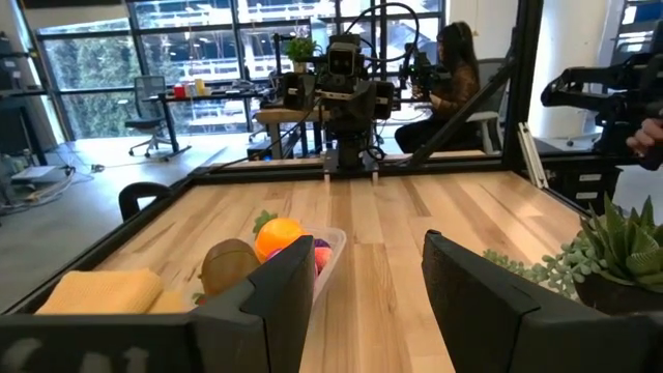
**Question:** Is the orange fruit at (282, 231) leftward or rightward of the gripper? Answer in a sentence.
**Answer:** Aligning the TCP with the orange fruit at (282, 231) requires a shift to the left.

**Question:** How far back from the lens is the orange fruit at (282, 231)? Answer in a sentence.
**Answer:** The orange fruit at (282, 231) appears at a camera distance of 345 mm.

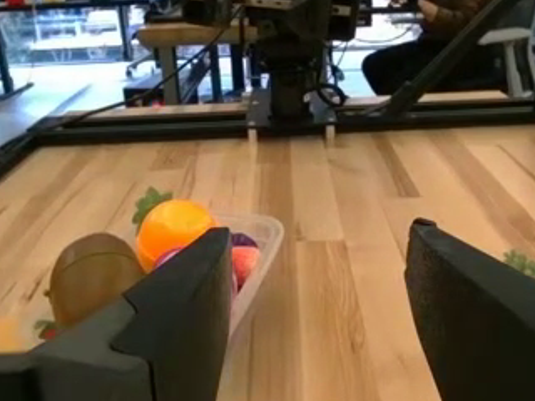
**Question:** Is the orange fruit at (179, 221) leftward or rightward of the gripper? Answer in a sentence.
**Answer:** Aligning the TCP with the orange fruit at (179, 221) requires a shift to the left.

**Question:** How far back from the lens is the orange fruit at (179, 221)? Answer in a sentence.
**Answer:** The orange fruit at (179, 221) appears at a camera distance of 345 mm.

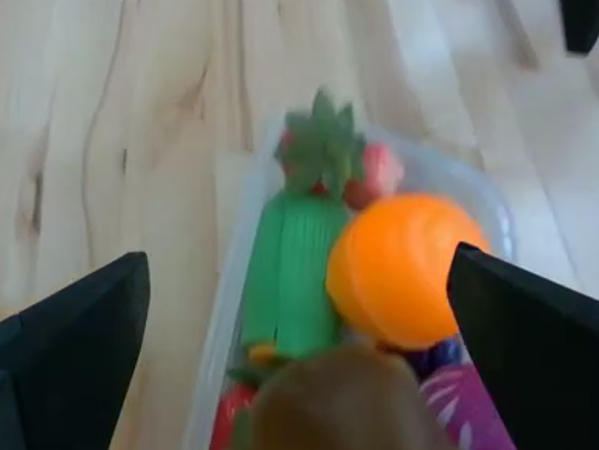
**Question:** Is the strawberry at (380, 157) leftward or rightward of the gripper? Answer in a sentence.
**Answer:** Aligning the TCP with the strawberry at (380, 157) requires a shift to the right.

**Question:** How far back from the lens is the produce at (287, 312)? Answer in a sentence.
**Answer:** The produce at (287, 312) appears at a camera distance of 171 mm.

